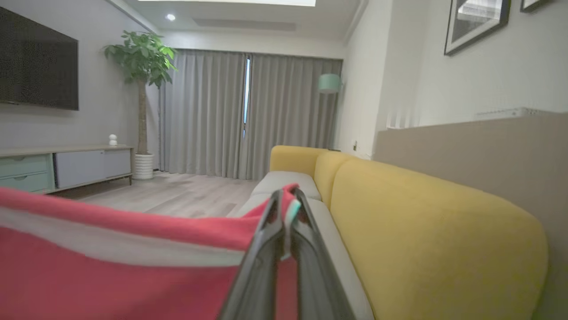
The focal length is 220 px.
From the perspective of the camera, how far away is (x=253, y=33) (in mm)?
3383

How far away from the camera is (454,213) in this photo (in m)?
0.47

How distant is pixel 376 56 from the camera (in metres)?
1.84

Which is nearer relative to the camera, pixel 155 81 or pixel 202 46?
pixel 155 81

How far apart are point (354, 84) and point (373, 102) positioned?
0.85 metres

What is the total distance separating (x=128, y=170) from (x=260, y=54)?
2.56 m

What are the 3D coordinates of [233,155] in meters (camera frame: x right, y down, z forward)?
(-0.866, -0.387, 3.736)

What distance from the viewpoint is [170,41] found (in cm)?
346.7

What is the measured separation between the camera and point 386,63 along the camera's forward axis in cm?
162.2

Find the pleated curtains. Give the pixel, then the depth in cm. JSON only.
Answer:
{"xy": [204, 116], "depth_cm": 365.4}

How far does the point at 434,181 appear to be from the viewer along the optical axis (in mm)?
663

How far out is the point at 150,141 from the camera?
11.413ft

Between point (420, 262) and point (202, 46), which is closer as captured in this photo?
point (420, 262)

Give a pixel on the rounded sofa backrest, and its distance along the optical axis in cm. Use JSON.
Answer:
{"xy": [421, 231], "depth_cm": 50.4}

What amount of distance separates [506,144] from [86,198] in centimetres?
303.3

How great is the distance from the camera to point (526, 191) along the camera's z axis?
1.784 feet

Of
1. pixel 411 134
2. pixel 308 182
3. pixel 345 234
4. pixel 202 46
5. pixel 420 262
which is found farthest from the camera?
pixel 202 46

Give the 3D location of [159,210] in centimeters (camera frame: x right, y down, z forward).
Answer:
(-116.7, 30.2, 203.4)

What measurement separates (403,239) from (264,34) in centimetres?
375.2
